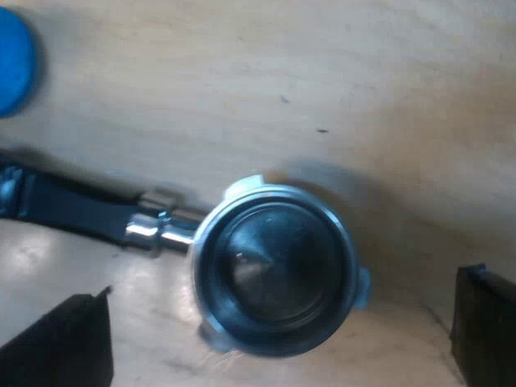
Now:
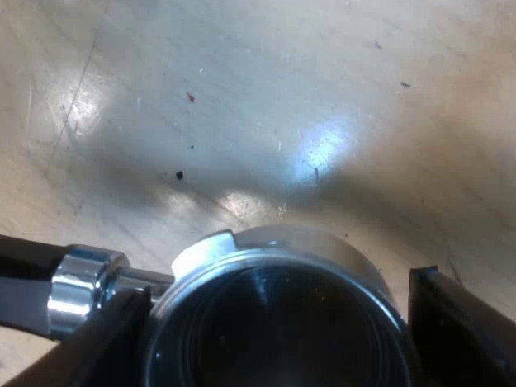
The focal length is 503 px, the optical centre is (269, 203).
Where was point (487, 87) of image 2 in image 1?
[407, 114]
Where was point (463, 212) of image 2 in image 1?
[425, 248]
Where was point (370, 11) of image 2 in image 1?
[268, 70]
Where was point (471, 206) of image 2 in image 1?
[430, 240]
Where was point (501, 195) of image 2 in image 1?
[458, 220]
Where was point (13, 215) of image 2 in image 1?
out of view
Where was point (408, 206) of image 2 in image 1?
[365, 257]
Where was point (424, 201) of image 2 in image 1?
[381, 247]
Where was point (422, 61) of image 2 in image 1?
[334, 105]
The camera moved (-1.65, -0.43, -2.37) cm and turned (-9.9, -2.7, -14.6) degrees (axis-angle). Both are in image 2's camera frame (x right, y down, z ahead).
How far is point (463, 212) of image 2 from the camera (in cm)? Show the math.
In image 1: (425, 248)
Lens distortion: small
Corrected for the turn = (425, 248) rotated by (9.9, 2.7, 14.6) degrees = (444, 203)
Disparity in x = 444 − 463 = -19 px
Pixels from centre = 444 − 269 = 175 px
Depth = (focal length × move right − pixels from centre × move ahead) ÷ disparity = (503 × (-1.65) − 175 × (-2.37)) ÷ (-19) = (-829.95 − (-414.75)) ÷ (-19) = -415.2 ÷ (-19) = 21.9 cm
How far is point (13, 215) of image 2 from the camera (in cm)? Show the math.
In image 1: out of view, so can't triangulate
Depth ≈ 27.7 cm
